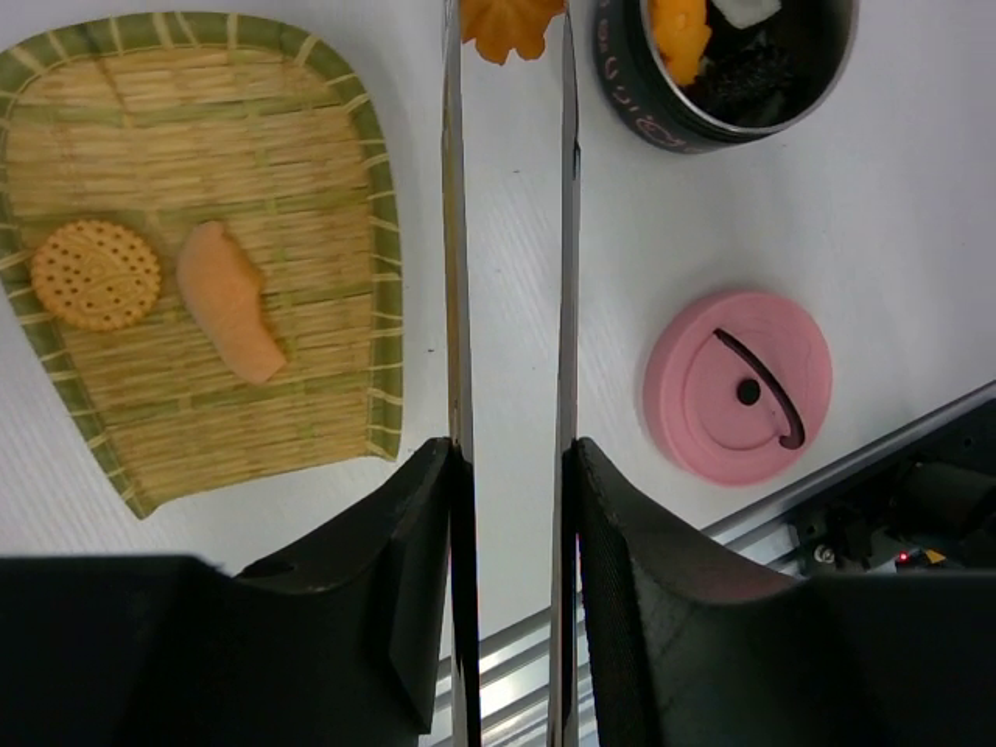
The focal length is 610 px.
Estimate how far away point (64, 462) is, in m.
0.297
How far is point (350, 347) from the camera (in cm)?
30.0
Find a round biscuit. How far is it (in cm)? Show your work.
Location: (95, 274)
Edge pixels: (95, 220), (95, 332)
Apparent span = 332 − 220 = 112 px
Actual span ≈ 4.9 cm
Distance from the camera = focal length × actual span / apparent span = 610 × 4.9 / 112 = 26.7 cm
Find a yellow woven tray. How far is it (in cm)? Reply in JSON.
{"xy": [335, 203], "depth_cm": 29.2}
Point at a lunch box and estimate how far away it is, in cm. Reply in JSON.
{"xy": [729, 75], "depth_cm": 31.1}
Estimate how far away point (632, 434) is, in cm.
37.5
